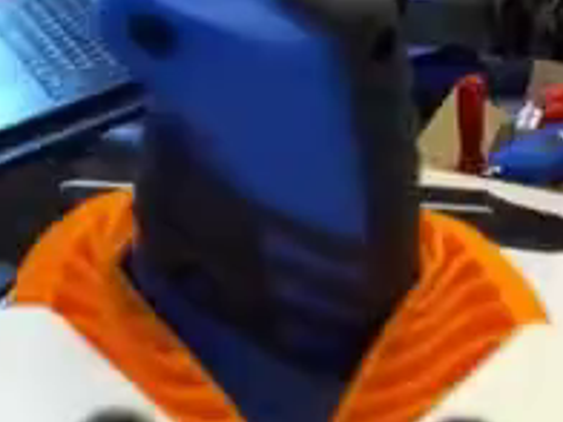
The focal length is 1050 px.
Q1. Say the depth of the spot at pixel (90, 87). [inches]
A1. 41.5 in

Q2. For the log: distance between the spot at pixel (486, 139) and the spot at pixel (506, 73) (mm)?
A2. 1751 mm

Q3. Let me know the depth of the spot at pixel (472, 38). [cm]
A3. 289.0 cm

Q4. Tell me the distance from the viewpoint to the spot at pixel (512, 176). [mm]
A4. 1028 mm

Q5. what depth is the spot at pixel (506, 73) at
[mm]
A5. 2825 mm

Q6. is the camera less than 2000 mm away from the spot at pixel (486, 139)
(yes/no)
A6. yes

